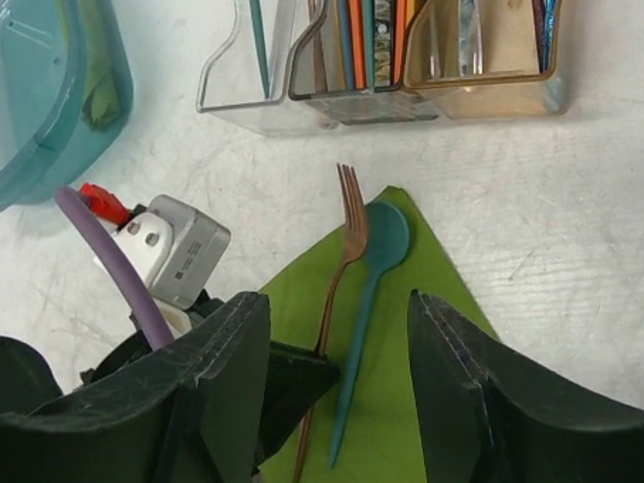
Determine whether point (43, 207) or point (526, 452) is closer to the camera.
Between point (526, 452) and point (43, 207), the nearer to the camera turns out to be point (526, 452).
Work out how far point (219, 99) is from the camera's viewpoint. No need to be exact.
Point (219, 99) lies at roughly 47 cm from the camera.
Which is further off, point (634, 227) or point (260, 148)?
Of point (634, 227) and point (260, 148), the more distant from the viewpoint is point (260, 148).
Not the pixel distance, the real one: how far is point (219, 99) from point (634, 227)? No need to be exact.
Straight-line distance, point (219, 99) to point (634, 227): 33 cm.
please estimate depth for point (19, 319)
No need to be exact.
Judging by eye, point (19, 319) is 59 cm from the camera.
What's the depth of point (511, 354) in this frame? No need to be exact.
Point (511, 354) sits 10 cm from the camera.
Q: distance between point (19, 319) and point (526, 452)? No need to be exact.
Going straight from point (19, 319) to point (526, 452) covers 63 cm.
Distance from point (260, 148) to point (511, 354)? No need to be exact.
The segment joining point (511, 354) and point (260, 148) has a length of 37 cm.
